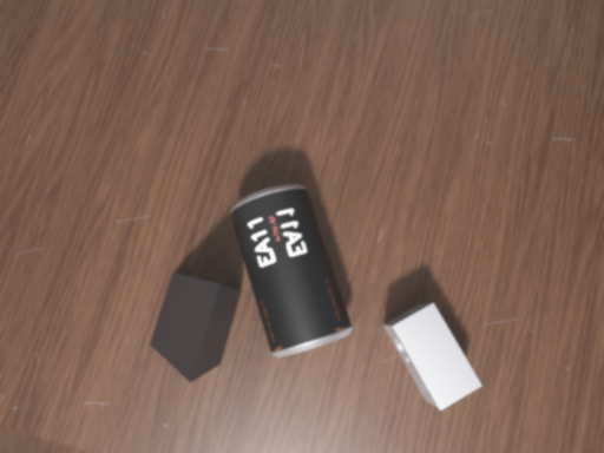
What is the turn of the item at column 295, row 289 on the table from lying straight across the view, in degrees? 73 degrees
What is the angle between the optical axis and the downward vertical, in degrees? 10 degrees
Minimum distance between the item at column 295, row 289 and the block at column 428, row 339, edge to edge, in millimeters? 29 mm
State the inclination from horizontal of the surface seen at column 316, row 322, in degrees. 12 degrees
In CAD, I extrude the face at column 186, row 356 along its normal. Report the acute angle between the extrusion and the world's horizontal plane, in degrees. 29 degrees
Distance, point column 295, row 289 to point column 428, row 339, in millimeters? 108 mm
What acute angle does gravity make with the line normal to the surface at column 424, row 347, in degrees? 0 degrees
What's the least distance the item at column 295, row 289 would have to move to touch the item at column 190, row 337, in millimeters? 12 mm
